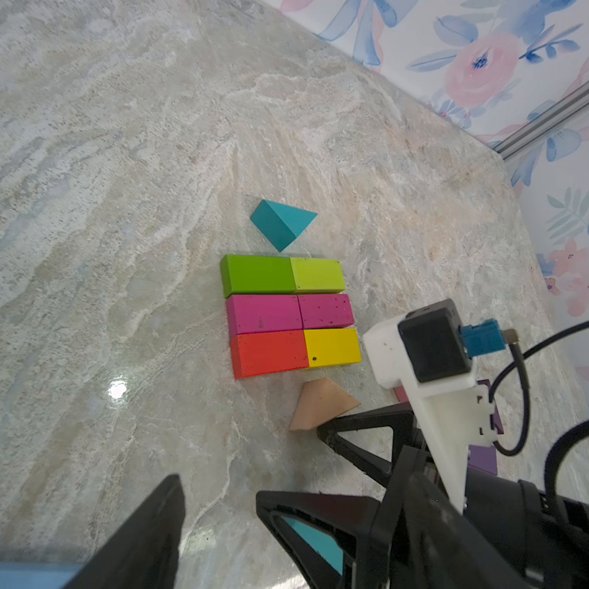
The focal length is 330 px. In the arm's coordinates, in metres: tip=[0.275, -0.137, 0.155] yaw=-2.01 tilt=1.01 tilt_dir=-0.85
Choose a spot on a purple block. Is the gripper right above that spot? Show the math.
Purple block: at (260, 313)
Spot straight below the gripper: (173, 470)
Offset right in the image ≈ 0.047 m
Offset up in the image ≈ 0.103 m
Image right, in the arm's axes = (cos(yaw), sin(yaw)) = (cos(-2.01), sin(-2.01)) = (-0.425, -0.905)
Image up, in the arm's axes = (-sin(yaw), cos(yaw)) = (0.905, -0.425)
Move = offset right × image right + offset up × image up = 0.047 × (-0.425, -0.905) + 0.103 × (0.905, -0.425) = (0.073, -0.086) m
Goal = tip + move = (0.275, -0.137) + (0.073, -0.086) = (0.348, -0.223) m
Length of the move = √(0.073² + (-0.086)²) = 0.113 m
Lined up (within 0.02 m)? 0.113 ≥ 0.02, so no
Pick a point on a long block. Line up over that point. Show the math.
Long block: at (263, 352)
Spot straight below the gripper: (173, 470)
Offset right in the image ≈ 0.051 m
Offset up in the image ≈ 0.075 m
Image right, in the arm's axes = (cos(yaw), sin(yaw)) = (cos(-2.01), sin(-2.01)) = (-0.425, -0.905)
Image up, in the arm's axes = (-sin(yaw), cos(yaw)) = (0.905, -0.425)
Move = offset right × image right + offset up × image up = 0.051 × (-0.425, -0.905) + 0.075 × (0.905, -0.425) = (0.046, -0.078) m
Goal = tip + move = (0.275, -0.137) + (0.046, -0.078) = (0.321, -0.215) m
Length of the move = √(0.046² + (-0.078)²) = 0.091 m
Lined up before moving (within 0.02 m)? 0.091 ≥ 0.02, so no
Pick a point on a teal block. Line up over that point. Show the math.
Teal block: at (282, 222)
Spot straight below the gripper: (173, 470)
Offset right in the image ≈ 0.056 m
Offset up in the image ≈ 0.179 m
Image right, in the arm's axes = (cos(yaw), sin(yaw)) = (cos(-2.01), sin(-2.01)) = (-0.425, -0.905)
Image up, in the arm's axes = (-sin(yaw), cos(yaw)) = (0.905, -0.425)
Move = offset right × image right + offset up × image up = 0.056 × (-0.425, -0.905) + 0.179 × (0.905, -0.425) = (0.138, -0.127) m
Goal = tip + move = (0.275, -0.137) + (0.138, -0.127) = (0.413, -0.264) m
Length of the move = √(0.138² + (-0.127)²) = 0.188 m
Lined up before moving (within 0.02 m)? 0.188 ≥ 0.02, so no
